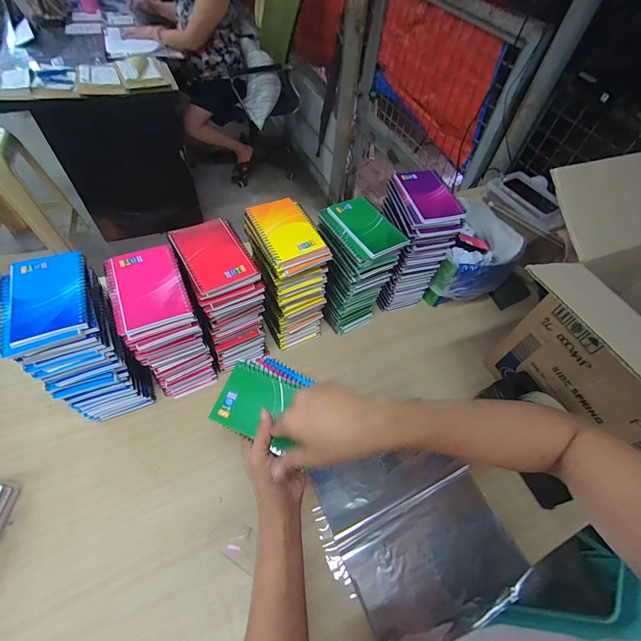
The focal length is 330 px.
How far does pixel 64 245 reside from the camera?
1908 millimetres

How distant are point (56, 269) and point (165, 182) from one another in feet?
6.401

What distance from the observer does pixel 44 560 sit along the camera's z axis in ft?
1.547

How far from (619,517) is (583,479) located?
0.035m

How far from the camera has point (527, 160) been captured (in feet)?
3.782

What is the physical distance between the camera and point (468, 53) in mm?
1194

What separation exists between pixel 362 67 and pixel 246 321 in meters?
1.889

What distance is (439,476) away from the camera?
56.0 centimetres

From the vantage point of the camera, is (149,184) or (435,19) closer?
(435,19)

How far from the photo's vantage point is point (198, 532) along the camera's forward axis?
50.8cm

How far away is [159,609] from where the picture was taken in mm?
456

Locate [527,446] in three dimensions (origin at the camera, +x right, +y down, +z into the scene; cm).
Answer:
(20.1, 12.3, 32.2)

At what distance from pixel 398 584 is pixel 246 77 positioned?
2610 millimetres

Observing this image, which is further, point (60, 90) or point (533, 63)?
point (60, 90)

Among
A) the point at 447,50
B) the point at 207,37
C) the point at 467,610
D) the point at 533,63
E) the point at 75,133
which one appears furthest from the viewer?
the point at 207,37

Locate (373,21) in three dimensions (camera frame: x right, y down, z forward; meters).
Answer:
(0.260, -1.477, 1.647)

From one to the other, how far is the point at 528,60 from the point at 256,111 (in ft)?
5.804

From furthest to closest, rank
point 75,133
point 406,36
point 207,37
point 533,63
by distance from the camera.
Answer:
1. point 207,37
2. point 75,133
3. point 406,36
4. point 533,63

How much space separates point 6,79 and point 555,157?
2.342m

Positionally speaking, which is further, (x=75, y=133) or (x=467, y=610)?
(x=75, y=133)

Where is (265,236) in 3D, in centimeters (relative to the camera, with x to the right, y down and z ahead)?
(-8.7, -13.1, 52.4)

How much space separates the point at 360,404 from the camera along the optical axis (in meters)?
0.314

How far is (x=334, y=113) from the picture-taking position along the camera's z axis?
2.197 m
